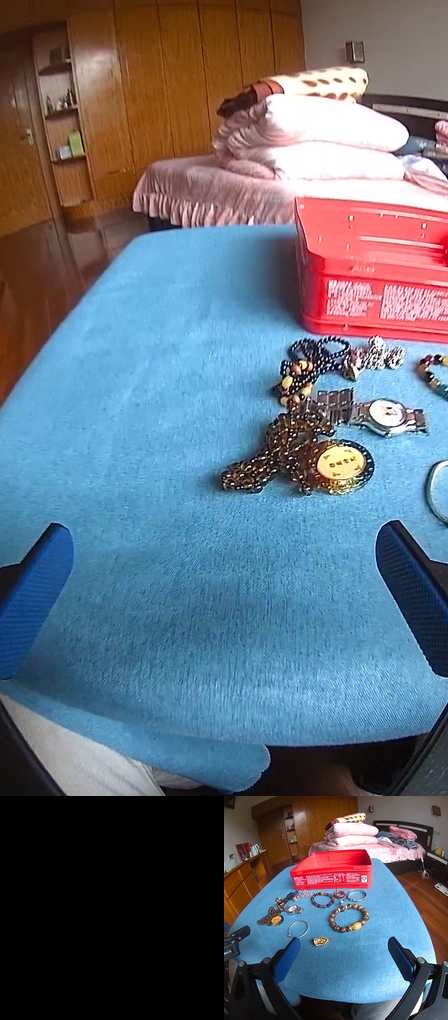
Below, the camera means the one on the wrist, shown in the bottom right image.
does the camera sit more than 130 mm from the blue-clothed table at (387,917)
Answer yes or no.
Yes
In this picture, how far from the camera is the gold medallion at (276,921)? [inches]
9.0 in
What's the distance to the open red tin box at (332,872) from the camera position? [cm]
27.0 cm
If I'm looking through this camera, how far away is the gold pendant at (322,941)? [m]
0.176 m
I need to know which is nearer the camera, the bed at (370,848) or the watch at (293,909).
The watch
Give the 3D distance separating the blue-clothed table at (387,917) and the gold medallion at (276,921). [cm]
25.4 cm
